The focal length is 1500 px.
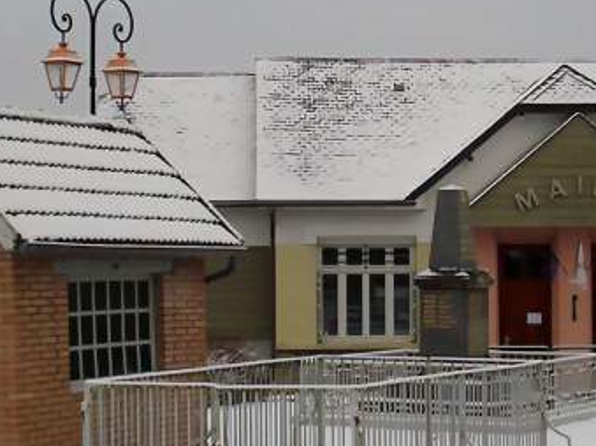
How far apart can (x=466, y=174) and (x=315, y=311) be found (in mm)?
4059

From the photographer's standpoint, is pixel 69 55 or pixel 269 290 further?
pixel 269 290

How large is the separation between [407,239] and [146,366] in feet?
43.9

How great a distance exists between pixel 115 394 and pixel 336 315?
15.5m

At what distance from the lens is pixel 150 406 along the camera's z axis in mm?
14345

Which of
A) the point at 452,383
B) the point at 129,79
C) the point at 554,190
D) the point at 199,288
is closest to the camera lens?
the point at 452,383

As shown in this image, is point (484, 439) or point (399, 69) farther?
point (399, 69)

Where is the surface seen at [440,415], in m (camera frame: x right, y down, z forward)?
(1.38, 1.87, 14.51)

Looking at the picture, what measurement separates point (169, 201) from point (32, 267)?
278 centimetres

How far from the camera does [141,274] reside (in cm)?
1671

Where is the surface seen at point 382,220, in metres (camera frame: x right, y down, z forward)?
(1.67, -0.05, 29.58)

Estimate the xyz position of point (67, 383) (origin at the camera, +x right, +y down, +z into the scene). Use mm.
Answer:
(-2358, 1647, 15401)

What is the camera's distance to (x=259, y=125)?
31.0 m

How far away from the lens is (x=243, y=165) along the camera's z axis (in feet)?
100

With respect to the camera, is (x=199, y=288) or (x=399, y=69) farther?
(x=399, y=69)

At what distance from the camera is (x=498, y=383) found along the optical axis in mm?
15175

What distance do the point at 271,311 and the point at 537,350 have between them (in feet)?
20.1

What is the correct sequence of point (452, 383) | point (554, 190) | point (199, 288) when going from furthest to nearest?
point (554, 190) → point (199, 288) → point (452, 383)

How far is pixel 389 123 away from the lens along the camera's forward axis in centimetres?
3135

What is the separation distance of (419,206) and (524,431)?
13949 millimetres

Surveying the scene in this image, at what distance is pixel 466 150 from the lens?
95.5 feet

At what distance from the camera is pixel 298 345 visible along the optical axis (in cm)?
2937

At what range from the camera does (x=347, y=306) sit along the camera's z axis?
29561mm
